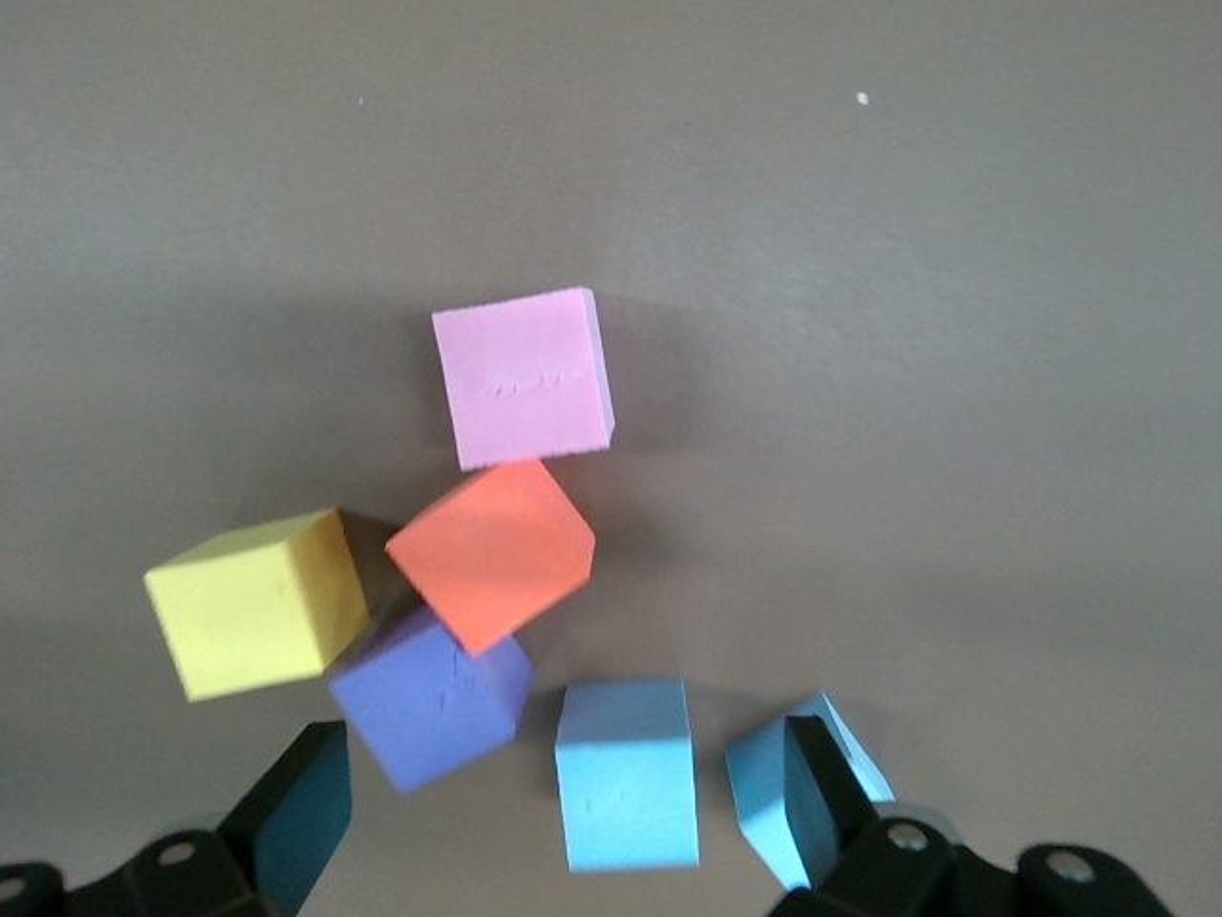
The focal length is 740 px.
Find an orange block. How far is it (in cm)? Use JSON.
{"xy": [503, 545], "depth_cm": 30.1}
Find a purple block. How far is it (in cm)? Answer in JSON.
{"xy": [430, 705], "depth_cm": 31.8}
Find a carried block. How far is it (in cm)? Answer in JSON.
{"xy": [260, 602], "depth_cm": 30.9}
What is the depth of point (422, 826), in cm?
39.5
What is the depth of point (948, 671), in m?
0.36
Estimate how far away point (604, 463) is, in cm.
35.0
